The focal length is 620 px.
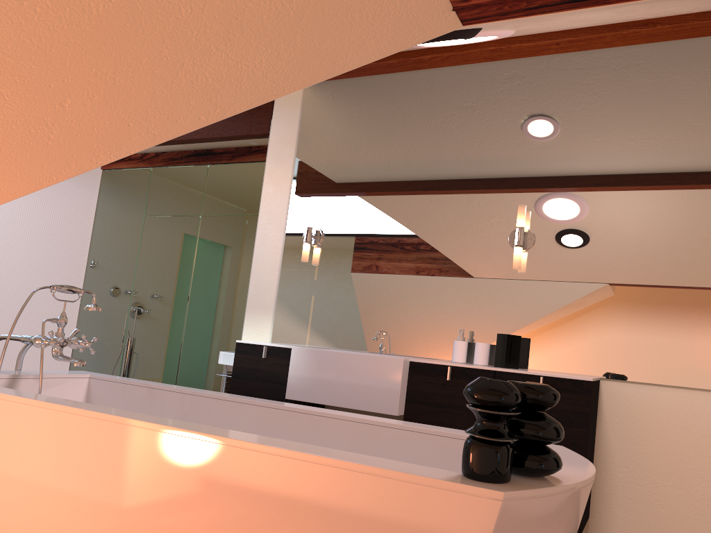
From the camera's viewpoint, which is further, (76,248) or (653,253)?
(76,248)

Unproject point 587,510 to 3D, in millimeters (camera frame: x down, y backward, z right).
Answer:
(992, -2780, 1050)

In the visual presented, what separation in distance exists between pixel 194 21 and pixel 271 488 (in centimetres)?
97

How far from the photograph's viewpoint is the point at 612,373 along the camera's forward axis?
289 cm

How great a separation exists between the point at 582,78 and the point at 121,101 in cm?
274

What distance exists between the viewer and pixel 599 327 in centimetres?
294

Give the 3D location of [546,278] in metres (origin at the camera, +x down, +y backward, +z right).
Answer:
(-0.06, -3.08, 0.95)

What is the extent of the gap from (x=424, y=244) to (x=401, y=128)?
2.39 feet

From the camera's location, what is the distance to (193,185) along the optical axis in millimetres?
5624

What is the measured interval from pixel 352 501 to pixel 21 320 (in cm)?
514

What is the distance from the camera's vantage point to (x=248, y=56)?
3.60 feet

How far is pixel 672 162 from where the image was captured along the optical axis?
115 inches

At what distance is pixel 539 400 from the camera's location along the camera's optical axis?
4.32 feet

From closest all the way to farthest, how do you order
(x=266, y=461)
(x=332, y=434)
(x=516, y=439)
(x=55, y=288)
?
1. (x=516, y=439)
2. (x=266, y=461)
3. (x=332, y=434)
4. (x=55, y=288)

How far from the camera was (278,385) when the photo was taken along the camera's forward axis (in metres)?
3.26

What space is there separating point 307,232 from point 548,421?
2505 mm

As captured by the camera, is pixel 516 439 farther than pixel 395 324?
No

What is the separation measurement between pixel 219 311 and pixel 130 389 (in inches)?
108

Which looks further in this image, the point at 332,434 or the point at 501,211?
the point at 501,211

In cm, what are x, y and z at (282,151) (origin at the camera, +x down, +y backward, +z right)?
(-90, -395, -47)

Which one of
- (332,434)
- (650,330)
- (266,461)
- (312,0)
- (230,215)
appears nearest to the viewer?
(312,0)

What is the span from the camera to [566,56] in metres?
3.24

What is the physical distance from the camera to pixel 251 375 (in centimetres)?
334
